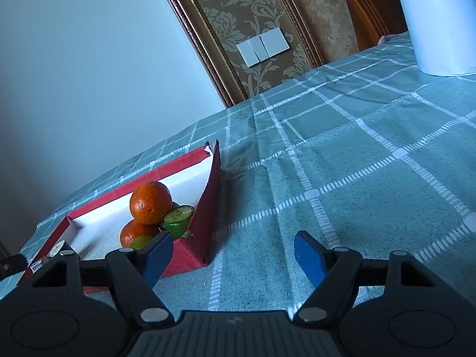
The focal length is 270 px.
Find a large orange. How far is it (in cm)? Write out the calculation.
Pixel: (151, 202)
Edge pixels: (136, 219), (165, 185)
Size in the image = √((165 − 136)² + (219 − 185)²) = 45 px
True size ≈ 4.5 cm
Distance = focal length × true size ÷ size in the image = 270 × 4.5 ÷ 45 = 27.0 cm
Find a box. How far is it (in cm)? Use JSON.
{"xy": [91, 229], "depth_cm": 40.3}
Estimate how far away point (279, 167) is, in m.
0.296
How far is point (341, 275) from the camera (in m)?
0.074
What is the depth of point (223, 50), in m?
0.841
